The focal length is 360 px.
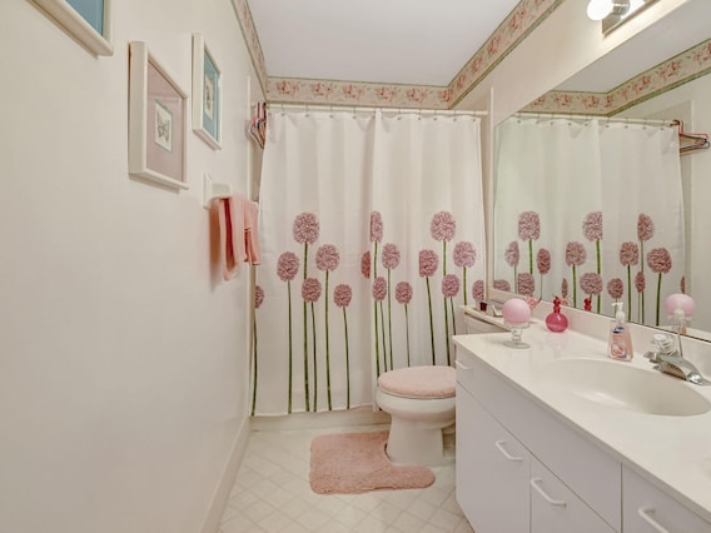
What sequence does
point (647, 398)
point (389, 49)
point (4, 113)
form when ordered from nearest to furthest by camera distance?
point (4, 113), point (647, 398), point (389, 49)

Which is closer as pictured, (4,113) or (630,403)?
(4,113)

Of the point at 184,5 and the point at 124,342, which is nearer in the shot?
the point at 124,342

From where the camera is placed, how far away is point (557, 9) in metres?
1.67

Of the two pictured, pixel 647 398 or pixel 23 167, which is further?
pixel 647 398

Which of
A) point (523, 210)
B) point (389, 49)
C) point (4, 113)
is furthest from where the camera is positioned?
point (389, 49)

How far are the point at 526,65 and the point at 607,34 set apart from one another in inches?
21.2

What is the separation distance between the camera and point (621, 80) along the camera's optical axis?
4.42 feet

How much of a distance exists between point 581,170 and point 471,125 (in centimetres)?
89

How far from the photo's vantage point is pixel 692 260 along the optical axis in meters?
1.12

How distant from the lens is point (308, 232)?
2.22 m

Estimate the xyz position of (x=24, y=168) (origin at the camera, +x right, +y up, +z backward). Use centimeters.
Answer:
(-45, 13, -50)

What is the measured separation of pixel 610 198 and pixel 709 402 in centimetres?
85

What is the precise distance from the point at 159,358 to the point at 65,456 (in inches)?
14.6

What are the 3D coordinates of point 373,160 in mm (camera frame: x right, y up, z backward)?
(112, 645, -2201)

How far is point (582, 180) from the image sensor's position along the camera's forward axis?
5.22 feet

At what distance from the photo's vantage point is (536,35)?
181 centimetres

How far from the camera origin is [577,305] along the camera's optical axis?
161cm

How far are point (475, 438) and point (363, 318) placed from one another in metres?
1.10

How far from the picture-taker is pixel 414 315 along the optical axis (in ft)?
7.49

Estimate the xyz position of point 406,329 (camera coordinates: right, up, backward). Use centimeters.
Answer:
(32, -40, -229)

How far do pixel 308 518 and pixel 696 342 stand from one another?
158 centimetres

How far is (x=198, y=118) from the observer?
1.18m
